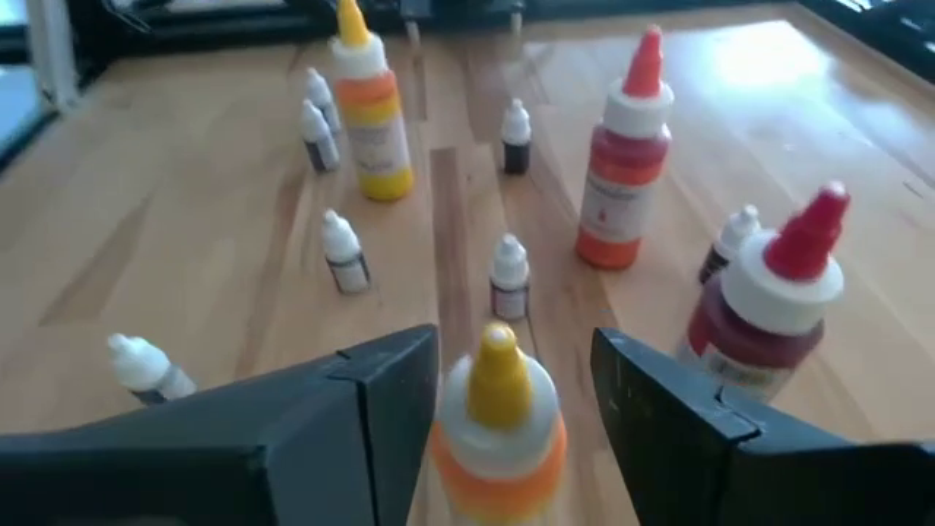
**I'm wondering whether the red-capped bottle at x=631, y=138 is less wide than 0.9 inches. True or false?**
false

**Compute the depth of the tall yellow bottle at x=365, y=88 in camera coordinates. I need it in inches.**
10.1 inches

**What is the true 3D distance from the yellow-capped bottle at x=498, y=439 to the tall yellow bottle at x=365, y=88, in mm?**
215 millimetres

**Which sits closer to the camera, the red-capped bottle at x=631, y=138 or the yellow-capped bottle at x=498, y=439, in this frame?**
the yellow-capped bottle

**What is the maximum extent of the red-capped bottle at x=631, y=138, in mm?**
115 millimetres

